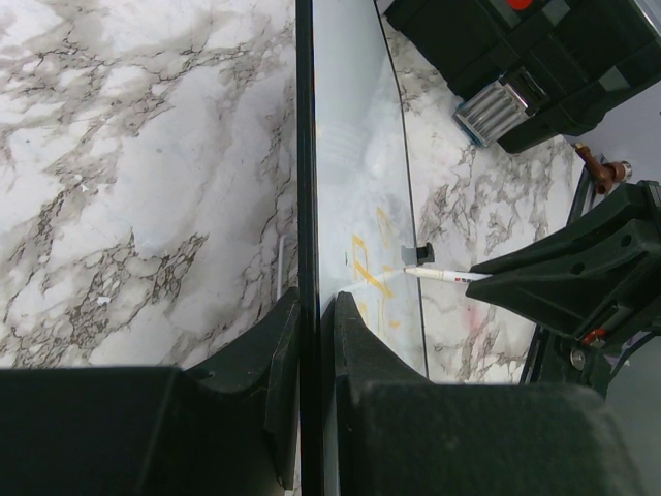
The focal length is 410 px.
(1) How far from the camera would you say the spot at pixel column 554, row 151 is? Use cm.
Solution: 65.9 cm from the camera.
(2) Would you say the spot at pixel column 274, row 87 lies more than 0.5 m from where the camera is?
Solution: no
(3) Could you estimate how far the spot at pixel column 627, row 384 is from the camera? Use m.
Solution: Its depth is about 0.571 m.
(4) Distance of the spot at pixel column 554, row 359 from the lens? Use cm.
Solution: I'd estimate 51.1 cm.
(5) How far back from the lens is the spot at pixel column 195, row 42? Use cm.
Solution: Estimated at 37.7 cm.
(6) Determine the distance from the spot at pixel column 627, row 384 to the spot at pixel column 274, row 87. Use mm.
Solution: Somewhere around 620 mm.
